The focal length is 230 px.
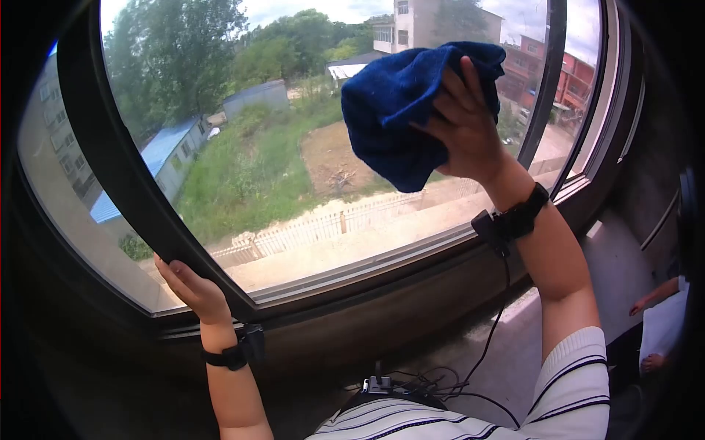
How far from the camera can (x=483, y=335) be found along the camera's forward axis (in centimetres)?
129.5

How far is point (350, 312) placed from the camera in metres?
0.50

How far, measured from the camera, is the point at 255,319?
39.8cm

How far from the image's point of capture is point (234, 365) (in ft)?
0.83

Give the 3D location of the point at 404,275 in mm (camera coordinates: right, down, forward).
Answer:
(109, 104, 444)

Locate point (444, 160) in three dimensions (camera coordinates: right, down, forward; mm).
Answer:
(95, -66, 210)

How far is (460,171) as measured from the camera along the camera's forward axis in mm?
227

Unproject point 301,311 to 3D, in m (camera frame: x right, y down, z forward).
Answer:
(-0.097, 0.171, 0.416)

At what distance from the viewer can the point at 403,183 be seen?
0.21 meters

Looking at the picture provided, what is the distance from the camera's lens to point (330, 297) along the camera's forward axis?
0.42m

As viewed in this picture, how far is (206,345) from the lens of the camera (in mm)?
250

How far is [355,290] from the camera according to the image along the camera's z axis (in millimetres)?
423
